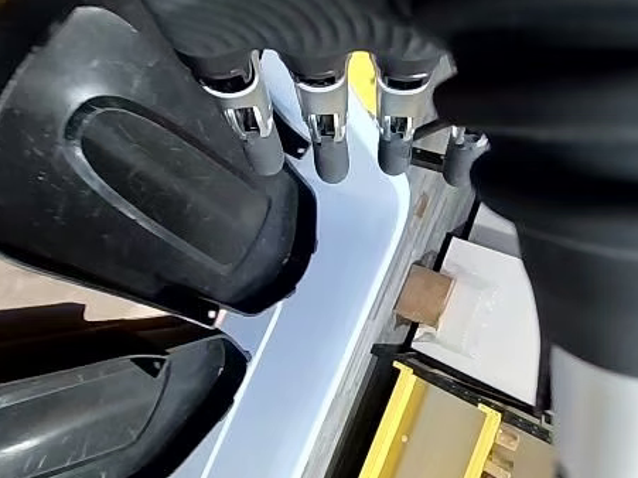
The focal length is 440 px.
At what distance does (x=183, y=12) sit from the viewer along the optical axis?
91 mm

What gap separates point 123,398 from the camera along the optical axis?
26.2 cm

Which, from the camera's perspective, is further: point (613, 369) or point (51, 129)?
point (51, 129)

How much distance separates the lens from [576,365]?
0.216 feet

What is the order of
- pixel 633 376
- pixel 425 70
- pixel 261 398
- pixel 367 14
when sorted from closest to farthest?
pixel 633 376
pixel 367 14
pixel 425 70
pixel 261 398

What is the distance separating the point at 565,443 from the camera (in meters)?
0.073

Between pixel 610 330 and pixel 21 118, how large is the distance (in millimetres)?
198

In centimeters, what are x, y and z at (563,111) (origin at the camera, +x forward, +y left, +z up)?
(5.2, -2.9, 1.5)

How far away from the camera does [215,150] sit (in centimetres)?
26.5

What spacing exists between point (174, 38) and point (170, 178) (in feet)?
0.489

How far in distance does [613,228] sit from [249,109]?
113mm

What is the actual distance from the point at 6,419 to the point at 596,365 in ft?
0.772

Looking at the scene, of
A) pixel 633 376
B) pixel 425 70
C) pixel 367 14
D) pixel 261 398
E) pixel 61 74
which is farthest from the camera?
pixel 261 398

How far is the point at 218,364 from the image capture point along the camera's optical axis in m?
0.331

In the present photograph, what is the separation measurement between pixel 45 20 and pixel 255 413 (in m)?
0.308

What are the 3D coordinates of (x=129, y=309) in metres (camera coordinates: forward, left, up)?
(0.251, 0.103, -0.039)

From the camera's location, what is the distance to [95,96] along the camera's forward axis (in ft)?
0.645

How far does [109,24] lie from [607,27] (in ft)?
0.625

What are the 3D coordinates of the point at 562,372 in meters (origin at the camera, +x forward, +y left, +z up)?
(0.069, -0.040, -0.022)

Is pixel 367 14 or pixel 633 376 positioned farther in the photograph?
pixel 367 14

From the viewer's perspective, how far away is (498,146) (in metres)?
0.066

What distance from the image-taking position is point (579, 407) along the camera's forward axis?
0.067 metres

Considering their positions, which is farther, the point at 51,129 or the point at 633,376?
the point at 51,129
